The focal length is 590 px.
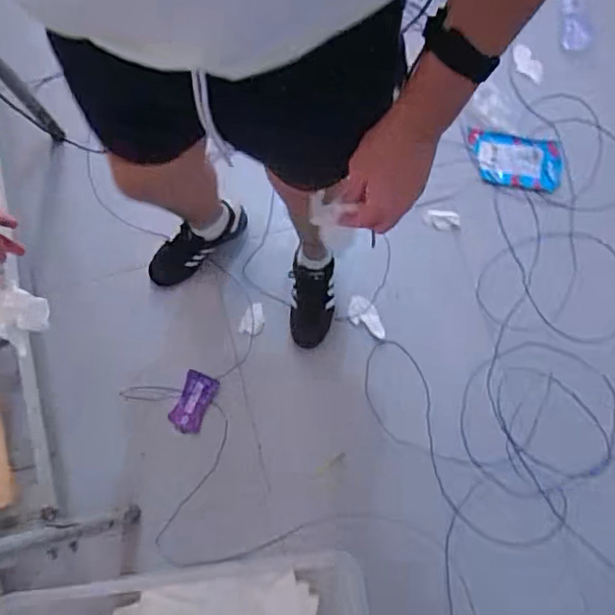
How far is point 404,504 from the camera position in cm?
131.8

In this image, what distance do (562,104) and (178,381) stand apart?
1.29 m

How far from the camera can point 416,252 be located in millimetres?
1486

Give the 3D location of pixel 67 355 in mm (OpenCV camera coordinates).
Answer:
(-588, 117, 1453)

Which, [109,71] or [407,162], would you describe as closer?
[407,162]

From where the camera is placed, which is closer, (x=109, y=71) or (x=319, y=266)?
(x=109, y=71)

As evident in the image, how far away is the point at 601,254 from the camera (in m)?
1.50

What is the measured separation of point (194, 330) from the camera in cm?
144.5

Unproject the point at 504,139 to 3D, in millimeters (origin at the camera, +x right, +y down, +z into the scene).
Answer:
(533, -455, 1608)

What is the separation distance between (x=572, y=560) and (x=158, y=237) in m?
1.23

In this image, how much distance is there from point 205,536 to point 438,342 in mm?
698

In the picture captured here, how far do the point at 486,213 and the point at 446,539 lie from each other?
0.81m

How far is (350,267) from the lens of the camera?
4.710ft

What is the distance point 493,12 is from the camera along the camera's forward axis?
50.8cm

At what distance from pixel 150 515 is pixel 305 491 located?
35.4cm

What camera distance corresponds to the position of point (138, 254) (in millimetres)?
1487

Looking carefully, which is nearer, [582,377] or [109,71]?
[109,71]

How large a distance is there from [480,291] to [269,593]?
860 mm

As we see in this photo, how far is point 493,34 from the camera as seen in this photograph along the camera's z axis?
1.683 ft

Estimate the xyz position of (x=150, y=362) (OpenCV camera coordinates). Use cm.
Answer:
(-37.6, 13.2, 141.7)

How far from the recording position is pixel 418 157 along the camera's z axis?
23.72 inches

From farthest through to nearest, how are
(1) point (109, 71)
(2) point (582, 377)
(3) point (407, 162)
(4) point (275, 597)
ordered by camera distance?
1. (2) point (582, 377)
2. (4) point (275, 597)
3. (1) point (109, 71)
4. (3) point (407, 162)

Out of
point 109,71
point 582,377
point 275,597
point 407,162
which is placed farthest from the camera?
point 582,377
